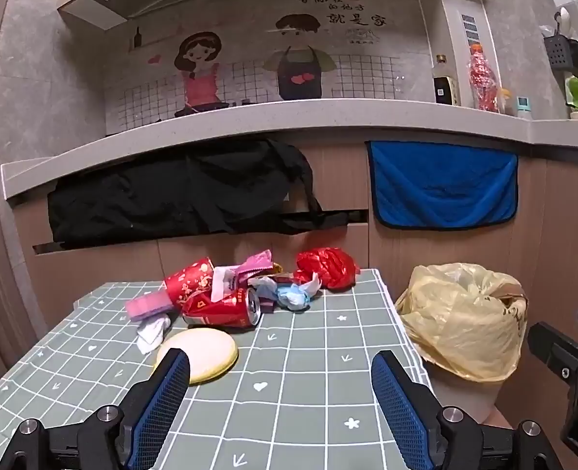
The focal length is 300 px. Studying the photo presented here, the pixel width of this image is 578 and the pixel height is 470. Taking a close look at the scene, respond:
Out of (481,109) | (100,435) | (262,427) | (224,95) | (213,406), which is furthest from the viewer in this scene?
(224,95)

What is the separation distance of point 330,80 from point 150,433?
1162 mm

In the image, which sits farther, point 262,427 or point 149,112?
point 149,112

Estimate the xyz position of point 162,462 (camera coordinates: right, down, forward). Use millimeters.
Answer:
(-110, 194, 186)

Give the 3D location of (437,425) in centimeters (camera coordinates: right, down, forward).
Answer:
(4.2, 5.1, 6.2)

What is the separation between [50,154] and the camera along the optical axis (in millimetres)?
746

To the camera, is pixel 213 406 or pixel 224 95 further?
pixel 224 95

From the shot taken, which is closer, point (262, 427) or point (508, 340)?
point (262, 427)

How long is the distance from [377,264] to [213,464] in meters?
0.483

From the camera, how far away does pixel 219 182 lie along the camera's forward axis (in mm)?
558

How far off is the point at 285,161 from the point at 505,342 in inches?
18.88

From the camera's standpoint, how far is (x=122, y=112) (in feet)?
3.483

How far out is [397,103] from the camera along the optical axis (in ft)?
1.597

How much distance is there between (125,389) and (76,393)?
7.4 cm

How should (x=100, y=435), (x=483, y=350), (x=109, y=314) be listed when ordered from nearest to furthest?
(x=100, y=435)
(x=483, y=350)
(x=109, y=314)

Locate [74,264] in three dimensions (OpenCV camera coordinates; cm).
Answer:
(-54.8, 5.8, 62.0)

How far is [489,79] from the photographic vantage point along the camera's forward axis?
2.159 feet

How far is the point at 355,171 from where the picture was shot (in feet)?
1.794

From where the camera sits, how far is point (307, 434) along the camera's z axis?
0.223 m

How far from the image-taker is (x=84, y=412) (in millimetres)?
232

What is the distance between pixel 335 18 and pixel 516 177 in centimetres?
89.0

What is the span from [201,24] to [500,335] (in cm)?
136.1

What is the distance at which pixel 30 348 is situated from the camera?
0.582 m
